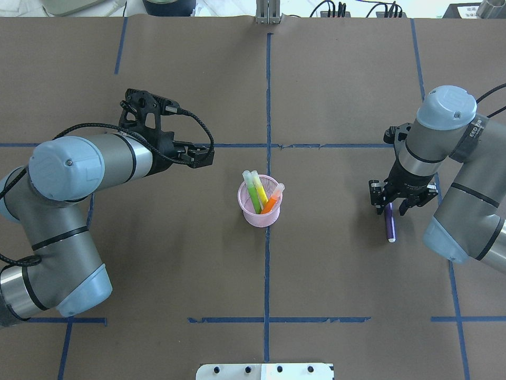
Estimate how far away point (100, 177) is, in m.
0.473
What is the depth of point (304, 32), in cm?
102.4
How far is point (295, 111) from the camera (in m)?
0.934
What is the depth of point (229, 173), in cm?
86.9
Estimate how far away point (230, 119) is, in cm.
92.8
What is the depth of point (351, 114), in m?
0.934
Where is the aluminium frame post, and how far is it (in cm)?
(268, 11), 99.4 cm
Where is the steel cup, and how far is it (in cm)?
(488, 9), 107.4 cm
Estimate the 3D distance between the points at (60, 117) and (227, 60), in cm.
44.4
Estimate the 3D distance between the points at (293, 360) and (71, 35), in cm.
101.0
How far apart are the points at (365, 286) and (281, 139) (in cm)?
39.3
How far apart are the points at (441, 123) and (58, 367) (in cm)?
82.3
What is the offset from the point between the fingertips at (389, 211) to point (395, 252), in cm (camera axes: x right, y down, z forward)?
0.6, 8.9, -2.2
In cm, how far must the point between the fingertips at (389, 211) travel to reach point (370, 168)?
11.5
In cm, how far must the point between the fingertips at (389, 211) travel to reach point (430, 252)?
12.3
